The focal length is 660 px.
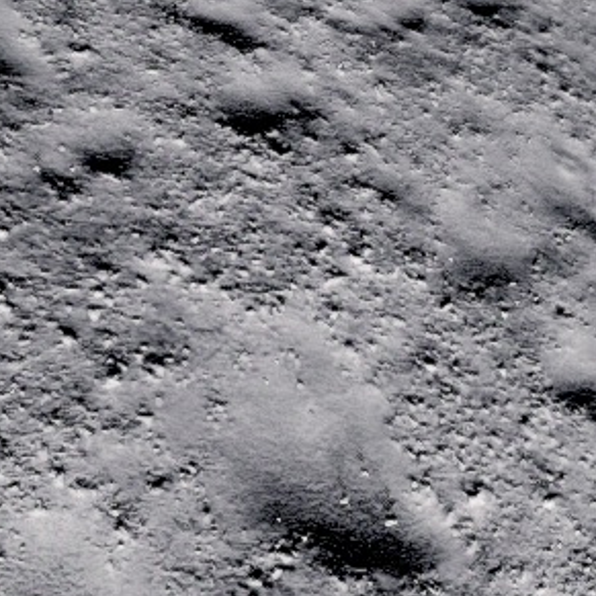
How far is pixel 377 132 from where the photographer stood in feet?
18.9

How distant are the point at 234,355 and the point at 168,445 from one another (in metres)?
0.71

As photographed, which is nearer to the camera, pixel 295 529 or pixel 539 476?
pixel 295 529

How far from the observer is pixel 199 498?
3.56 meters

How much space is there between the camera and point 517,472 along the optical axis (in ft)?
15.3

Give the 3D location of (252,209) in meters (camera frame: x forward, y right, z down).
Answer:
(4.68, -0.35, -0.65)

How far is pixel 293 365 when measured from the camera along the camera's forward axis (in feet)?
13.9

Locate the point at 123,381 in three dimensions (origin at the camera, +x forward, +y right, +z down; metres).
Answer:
(3.64, -0.99, 0.46)

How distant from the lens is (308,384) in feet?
13.8

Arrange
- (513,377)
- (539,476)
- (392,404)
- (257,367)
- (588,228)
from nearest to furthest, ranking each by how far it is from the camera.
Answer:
(257,367) → (392,404) → (539,476) → (513,377) → (588,228)

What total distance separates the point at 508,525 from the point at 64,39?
14.9 ft

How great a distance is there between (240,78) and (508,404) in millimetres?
3217

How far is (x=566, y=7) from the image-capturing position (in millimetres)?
8676

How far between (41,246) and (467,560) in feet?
10.2

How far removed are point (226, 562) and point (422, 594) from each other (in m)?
1.17

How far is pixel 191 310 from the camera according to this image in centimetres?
406

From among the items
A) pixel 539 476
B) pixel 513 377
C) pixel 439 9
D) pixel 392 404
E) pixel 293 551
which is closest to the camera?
pixel 293 551

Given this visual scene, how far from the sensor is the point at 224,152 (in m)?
4.84

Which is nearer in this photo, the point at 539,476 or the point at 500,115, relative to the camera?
the point at 539,476

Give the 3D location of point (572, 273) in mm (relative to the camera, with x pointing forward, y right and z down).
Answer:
(5998, 2278, -252)

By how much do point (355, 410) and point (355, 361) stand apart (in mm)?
338

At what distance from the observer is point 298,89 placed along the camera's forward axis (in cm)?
559
